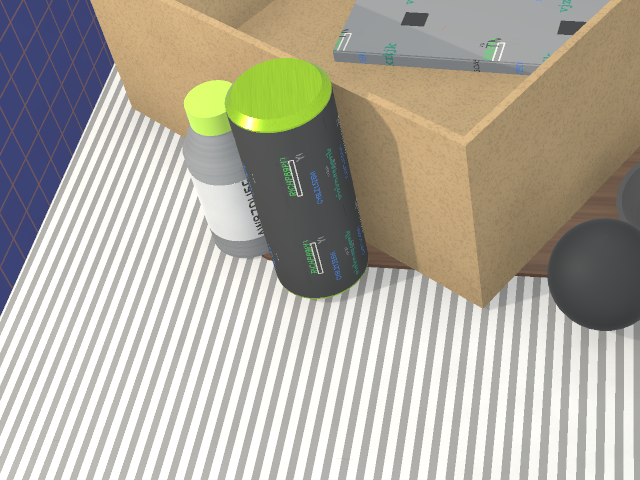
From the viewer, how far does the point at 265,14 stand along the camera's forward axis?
0.81 metres

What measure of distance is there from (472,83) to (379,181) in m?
0.16

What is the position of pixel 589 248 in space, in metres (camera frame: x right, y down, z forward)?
(0.131, 0.004, 0.548)

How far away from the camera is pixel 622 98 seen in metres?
0.62

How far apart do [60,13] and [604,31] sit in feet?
2.72

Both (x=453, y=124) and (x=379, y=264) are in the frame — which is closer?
(x=379, y=264)

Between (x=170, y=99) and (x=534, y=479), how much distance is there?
33.5 centimetres

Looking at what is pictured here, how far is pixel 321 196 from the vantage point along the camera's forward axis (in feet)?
1.87

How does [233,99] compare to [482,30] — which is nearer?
[233,99]

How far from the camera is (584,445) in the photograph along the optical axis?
543mm

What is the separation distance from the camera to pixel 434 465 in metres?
0.55

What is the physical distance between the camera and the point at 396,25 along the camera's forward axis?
0.76 metres

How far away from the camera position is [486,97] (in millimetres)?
712

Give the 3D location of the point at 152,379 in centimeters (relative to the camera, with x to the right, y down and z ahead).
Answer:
(-9.1, 7.6, 61.5)

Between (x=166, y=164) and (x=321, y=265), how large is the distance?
0.17 metres

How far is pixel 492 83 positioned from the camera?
72.0 cm

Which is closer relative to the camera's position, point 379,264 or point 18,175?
point 379,264
